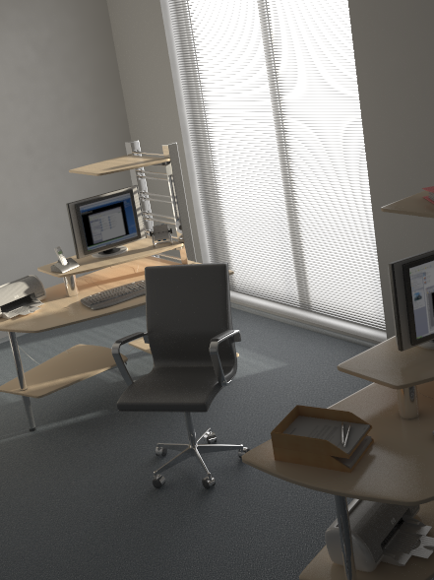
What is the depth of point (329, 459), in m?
3.245
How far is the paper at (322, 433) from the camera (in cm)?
326.6
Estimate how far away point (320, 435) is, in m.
3.232
